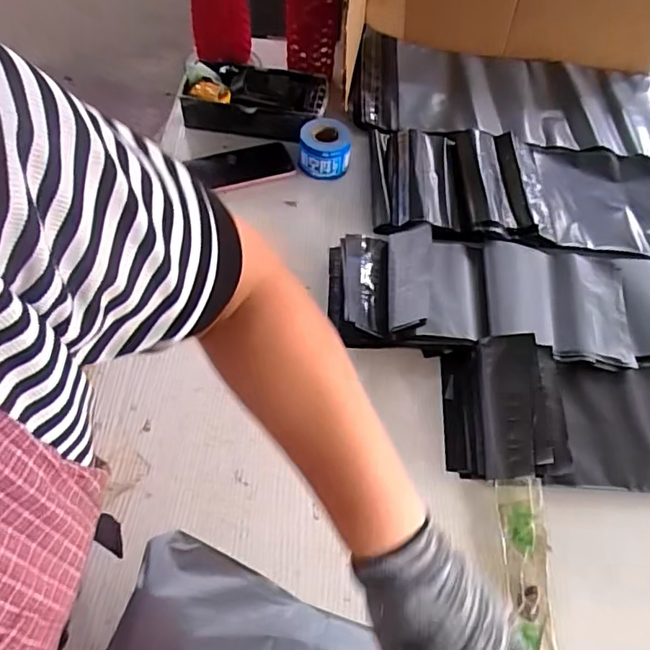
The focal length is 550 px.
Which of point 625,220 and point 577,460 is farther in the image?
point 625,220

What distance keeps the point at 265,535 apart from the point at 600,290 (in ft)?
1.70

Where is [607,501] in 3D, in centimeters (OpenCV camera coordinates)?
(29.5, 18.4, 56.8)

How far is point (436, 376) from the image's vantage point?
65.0 centimetres

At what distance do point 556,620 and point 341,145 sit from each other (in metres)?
0.64

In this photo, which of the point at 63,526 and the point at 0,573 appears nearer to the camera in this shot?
the point at 0,573

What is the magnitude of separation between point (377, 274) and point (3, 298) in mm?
548

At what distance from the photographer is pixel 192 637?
42.5cm

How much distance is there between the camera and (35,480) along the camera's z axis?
26.3 cm

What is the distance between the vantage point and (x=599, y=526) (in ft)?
1.84

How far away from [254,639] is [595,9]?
113.7 centimetres

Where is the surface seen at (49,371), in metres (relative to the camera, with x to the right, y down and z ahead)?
(-0.126, 0.021, 0.258)

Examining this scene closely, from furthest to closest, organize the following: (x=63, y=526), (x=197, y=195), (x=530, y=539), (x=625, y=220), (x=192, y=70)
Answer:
(x=192, y=70) → (x=625, y=220) → (x=530, y=539) → (x=197, y=195) → (x=63, y=526)

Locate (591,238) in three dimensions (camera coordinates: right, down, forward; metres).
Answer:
(0.379, -0.124, 0.758)

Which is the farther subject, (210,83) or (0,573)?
(210,83)

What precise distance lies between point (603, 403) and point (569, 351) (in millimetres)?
70

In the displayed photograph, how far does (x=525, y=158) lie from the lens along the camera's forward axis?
822 millimetres

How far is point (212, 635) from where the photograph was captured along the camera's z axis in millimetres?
430

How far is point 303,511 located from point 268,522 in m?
0.04

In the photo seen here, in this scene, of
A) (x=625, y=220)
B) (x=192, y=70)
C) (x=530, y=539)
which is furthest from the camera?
(x=192, y=70)

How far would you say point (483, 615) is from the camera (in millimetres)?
378

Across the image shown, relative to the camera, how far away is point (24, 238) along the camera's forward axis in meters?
0.23

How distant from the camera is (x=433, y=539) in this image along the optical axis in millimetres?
391
